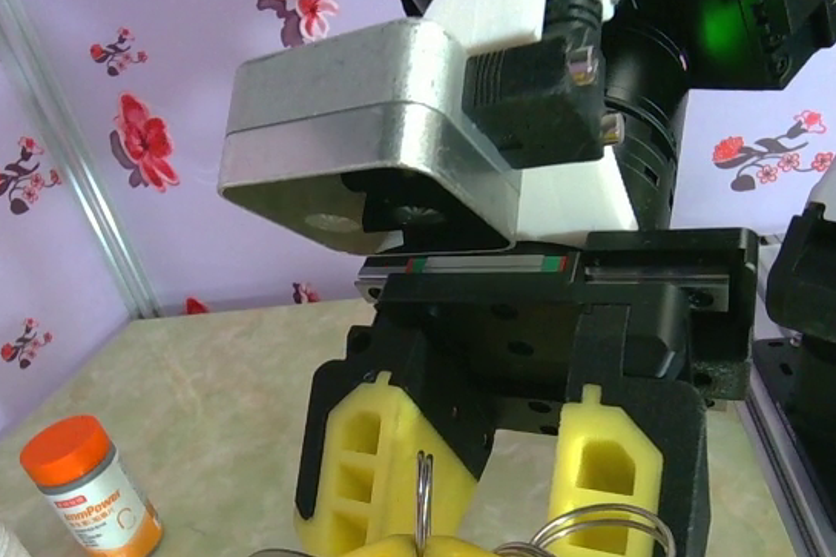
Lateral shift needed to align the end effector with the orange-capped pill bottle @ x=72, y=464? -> My estimate is 22.4 cm to the left.
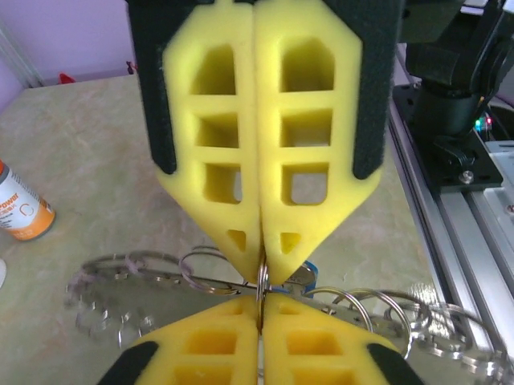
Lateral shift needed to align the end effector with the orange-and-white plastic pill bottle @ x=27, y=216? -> My estimate is 27.2 cm to the left.
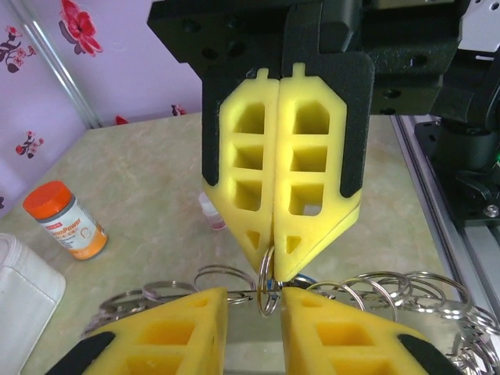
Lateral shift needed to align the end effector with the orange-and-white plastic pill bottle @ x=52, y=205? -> My estimate is 24.5 cm to the left.
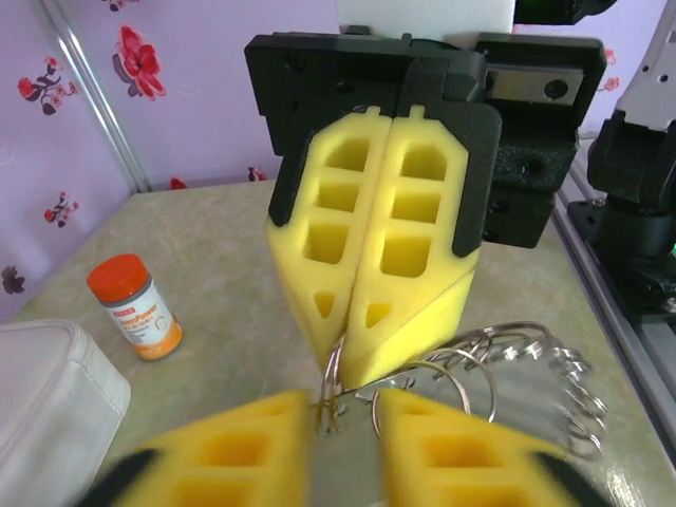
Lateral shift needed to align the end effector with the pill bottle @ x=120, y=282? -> My estimate is 20.7 cm to the left.
